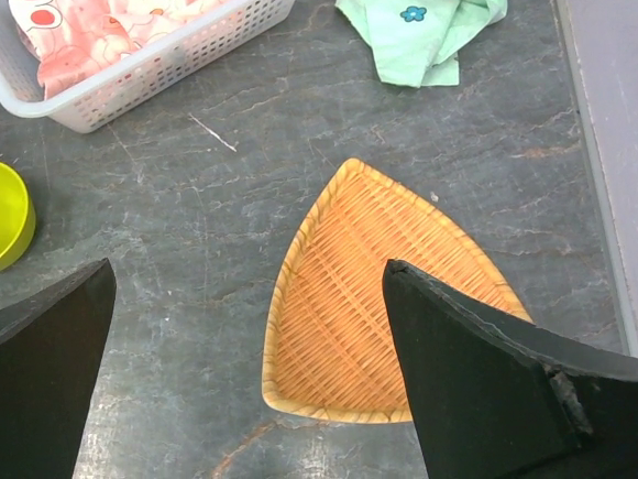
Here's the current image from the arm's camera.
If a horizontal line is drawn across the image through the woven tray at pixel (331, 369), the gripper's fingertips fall above it.
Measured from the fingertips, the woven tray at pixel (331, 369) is 26.6 cm away.
